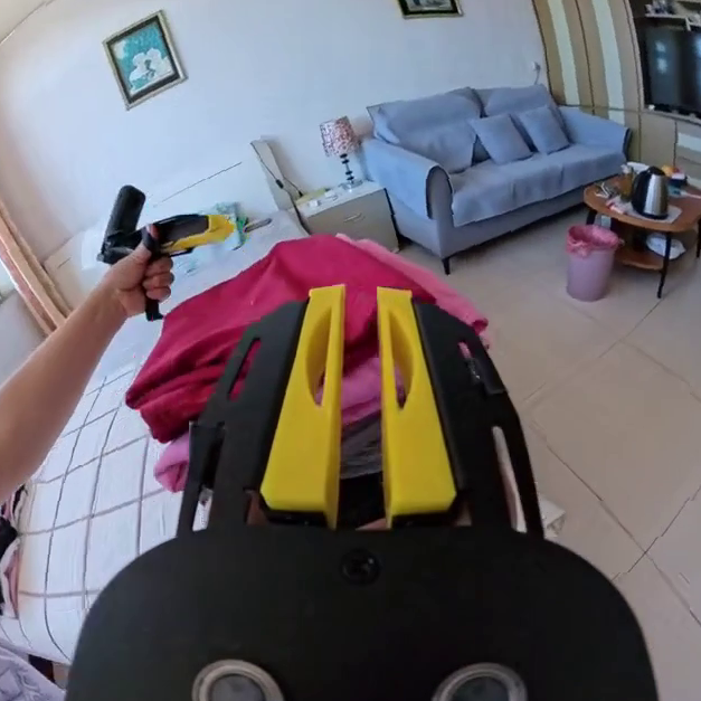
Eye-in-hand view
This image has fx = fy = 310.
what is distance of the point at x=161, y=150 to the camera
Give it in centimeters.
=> 155.3 cm
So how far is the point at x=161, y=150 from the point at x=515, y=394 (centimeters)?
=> 240.2 cm
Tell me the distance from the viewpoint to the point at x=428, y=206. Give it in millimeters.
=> 1487 mm
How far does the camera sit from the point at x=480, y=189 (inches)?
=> 57.1 in
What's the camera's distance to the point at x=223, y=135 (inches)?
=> 64.1 in
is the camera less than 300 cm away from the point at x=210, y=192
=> yes
